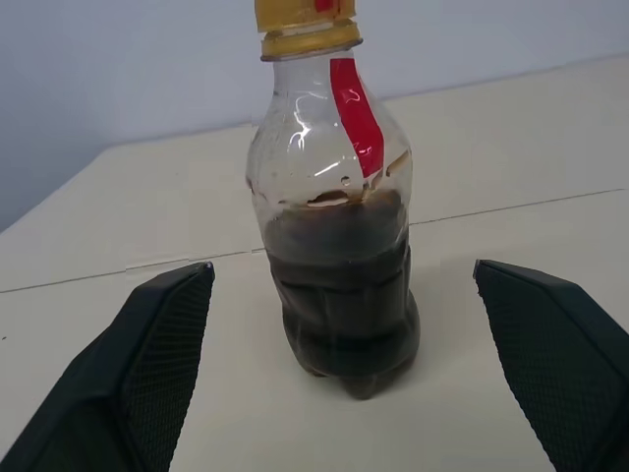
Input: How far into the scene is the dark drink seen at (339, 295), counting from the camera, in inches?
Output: 6 in.
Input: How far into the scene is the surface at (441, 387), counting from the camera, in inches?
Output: 6 in.
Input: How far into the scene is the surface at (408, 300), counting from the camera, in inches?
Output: 7 in.
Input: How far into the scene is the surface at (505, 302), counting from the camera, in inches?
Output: 3 in.
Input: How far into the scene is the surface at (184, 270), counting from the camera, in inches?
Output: 3 in.
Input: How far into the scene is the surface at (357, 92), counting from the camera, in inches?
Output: 5 in.
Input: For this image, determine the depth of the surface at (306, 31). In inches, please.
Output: 4 in.
